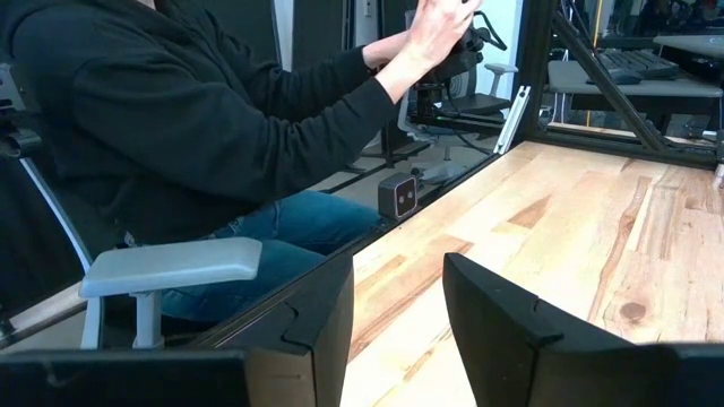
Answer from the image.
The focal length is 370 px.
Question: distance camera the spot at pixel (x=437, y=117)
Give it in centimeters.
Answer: 89.5 centimeters

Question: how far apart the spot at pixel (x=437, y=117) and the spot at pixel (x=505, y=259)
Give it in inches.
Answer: 22.6 inches

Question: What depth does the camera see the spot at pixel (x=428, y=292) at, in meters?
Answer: 0.348 meters

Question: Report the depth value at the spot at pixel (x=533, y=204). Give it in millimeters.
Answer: 505 millimeters

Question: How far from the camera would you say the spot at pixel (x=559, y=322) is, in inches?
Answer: 2.5 inches

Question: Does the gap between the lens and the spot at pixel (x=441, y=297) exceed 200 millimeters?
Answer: Yes

